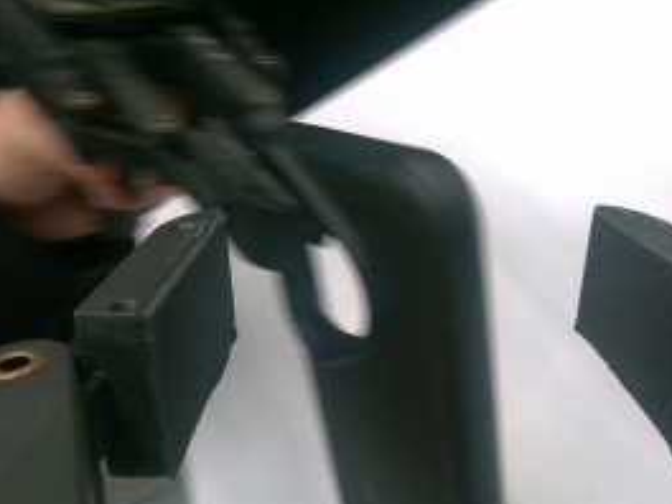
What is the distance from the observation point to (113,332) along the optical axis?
72mm

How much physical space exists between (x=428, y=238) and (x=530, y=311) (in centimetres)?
19.4

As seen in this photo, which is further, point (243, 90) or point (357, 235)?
point (243, 90)

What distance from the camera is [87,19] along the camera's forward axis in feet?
0.567

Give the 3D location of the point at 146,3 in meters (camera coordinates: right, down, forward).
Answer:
(-0.061, -0.080, 0.182)

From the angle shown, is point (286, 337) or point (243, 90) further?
point (286, 337)

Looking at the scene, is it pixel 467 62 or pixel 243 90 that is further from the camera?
pixel 467 62

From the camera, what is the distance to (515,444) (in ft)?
0.757

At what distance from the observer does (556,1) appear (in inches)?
18.50

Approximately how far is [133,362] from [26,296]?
0.747ft

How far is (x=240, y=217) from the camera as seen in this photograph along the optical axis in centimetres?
14.3

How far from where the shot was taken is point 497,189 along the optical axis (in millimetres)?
344

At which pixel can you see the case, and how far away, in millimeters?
(403, 372), 121 millimeters

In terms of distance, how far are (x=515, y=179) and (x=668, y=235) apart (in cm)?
26.8

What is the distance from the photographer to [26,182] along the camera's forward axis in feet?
0.768

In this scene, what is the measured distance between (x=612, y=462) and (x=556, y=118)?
236mm

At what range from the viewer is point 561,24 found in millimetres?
441

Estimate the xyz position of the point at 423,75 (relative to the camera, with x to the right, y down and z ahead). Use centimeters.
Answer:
(7.8, -15.5, 48.2)
